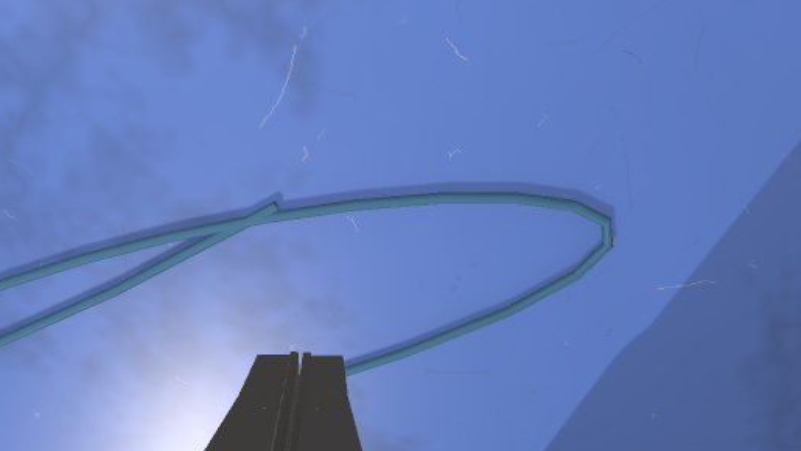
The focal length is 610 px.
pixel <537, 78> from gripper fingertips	10 cm.
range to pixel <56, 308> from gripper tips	12 cm.
